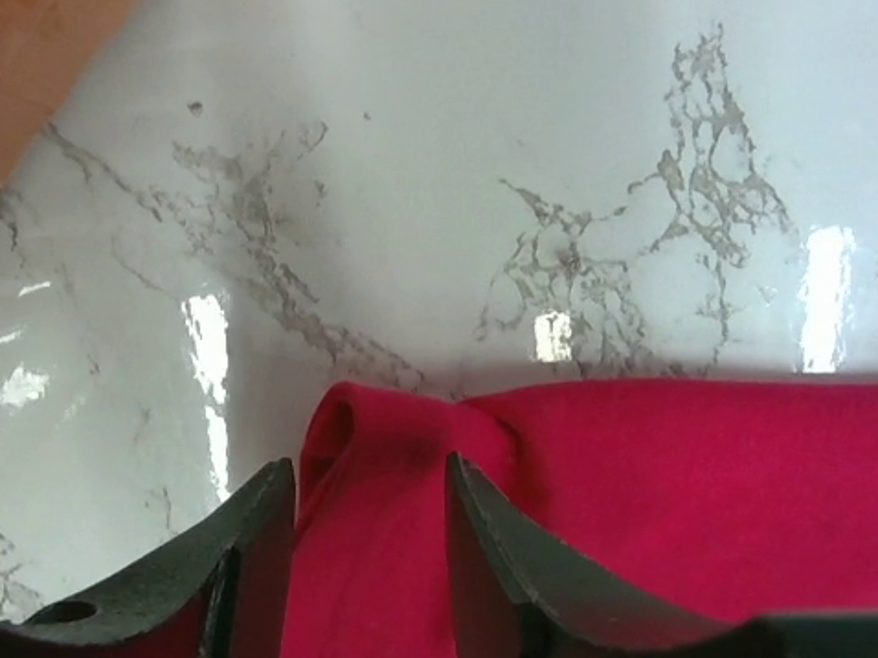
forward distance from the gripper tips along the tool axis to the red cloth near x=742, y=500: 0.8 centimeters.
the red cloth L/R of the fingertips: Right.
